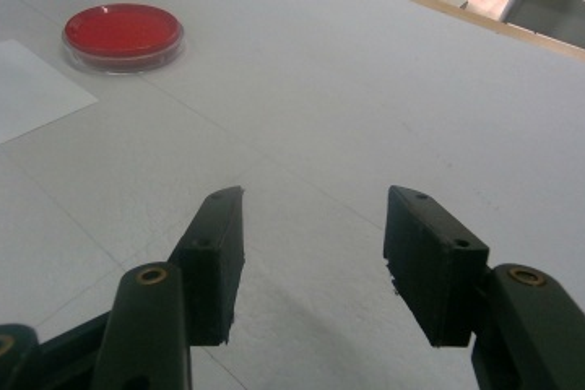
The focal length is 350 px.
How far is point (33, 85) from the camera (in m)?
0.215
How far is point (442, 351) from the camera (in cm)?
13.4
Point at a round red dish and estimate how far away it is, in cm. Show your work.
Position in the image: (122, 36)
Opposite edges: (64, 37), (181, 37)
Apparent size = 181 - 64 = 117 px
Actual size: about 7.4 cm
Distance from the camera = focal length * actual size / apparent size = 350 * 7.4 / 117 = 22.1 cm
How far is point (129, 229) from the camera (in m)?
0.155
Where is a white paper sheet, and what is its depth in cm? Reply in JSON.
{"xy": [5, 93], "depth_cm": 20.7}
